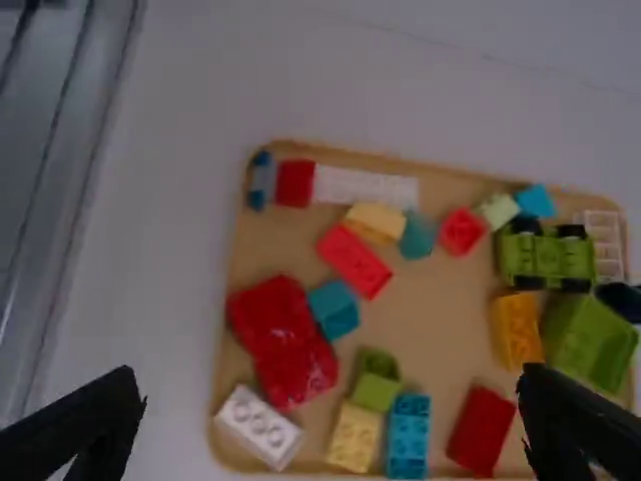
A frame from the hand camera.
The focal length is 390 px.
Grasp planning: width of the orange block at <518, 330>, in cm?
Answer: About 4.0 centimeters.
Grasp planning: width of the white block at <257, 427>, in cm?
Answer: About 3.5 centimeters.
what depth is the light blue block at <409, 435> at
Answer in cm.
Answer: About 30.4 centimeters.
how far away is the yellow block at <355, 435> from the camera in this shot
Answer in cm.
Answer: About 29.8 centimeters.
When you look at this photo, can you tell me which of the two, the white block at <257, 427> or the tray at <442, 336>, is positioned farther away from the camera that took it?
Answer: The tray.
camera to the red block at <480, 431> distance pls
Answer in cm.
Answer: About 31.2 centimeters.
